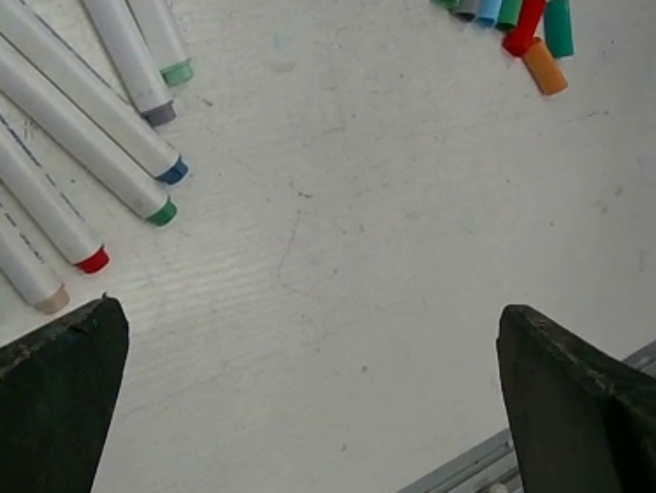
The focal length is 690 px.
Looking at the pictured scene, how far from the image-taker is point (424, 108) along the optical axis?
32.5 centimetres

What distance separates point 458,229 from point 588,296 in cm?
11.5

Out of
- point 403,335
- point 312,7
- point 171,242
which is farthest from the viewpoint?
point 403,335

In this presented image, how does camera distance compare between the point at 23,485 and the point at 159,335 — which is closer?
the point at 23,485

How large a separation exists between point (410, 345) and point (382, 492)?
0.073 m

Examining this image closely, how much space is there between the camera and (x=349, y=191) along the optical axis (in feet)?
1.008

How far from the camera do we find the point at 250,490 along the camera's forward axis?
29.6 cm

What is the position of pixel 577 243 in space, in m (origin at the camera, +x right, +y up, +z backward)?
(0.144, 0.002, -0.397)

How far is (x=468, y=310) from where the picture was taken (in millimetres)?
355

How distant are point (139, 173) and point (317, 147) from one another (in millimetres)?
82

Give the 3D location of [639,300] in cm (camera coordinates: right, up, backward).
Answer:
(19.8, -3.4, -43.7)

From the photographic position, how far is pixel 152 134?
9.67 inches

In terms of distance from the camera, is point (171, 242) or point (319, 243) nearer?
point (171, 242)

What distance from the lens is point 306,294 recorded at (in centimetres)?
30.1

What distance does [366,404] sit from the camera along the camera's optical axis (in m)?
0.325

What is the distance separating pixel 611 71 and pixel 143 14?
0.918 ft

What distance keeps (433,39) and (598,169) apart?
0.470 ft

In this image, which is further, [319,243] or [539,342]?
[319,243]

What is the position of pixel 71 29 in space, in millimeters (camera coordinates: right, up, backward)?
(-88, 75, -237)

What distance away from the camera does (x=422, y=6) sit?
319 mm

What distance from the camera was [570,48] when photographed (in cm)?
36.2

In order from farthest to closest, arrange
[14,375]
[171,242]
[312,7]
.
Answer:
[312,7] > [171,242] > [14,375]

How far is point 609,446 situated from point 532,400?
35mm
